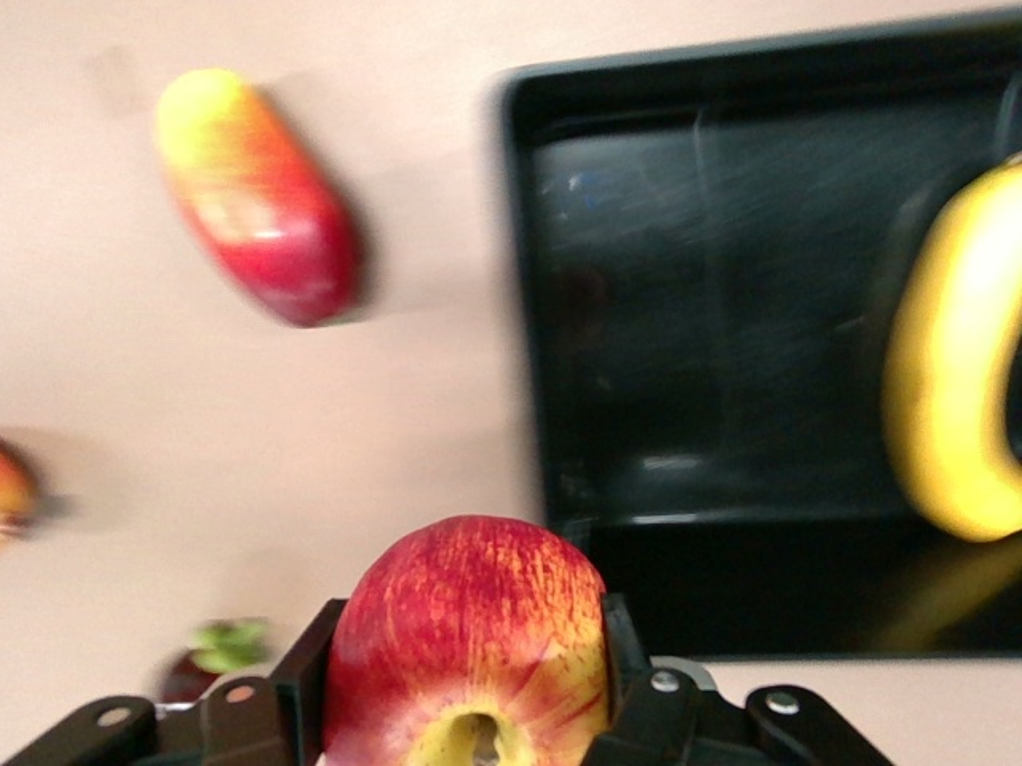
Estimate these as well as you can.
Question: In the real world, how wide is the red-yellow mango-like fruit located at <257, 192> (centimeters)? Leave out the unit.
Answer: 6.5

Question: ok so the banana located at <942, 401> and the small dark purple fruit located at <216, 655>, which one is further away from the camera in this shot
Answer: small dark purple fruit

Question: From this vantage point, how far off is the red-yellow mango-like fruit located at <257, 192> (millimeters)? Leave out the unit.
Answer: 269

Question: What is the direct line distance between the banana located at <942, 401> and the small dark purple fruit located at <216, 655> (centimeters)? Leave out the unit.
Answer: 43.4

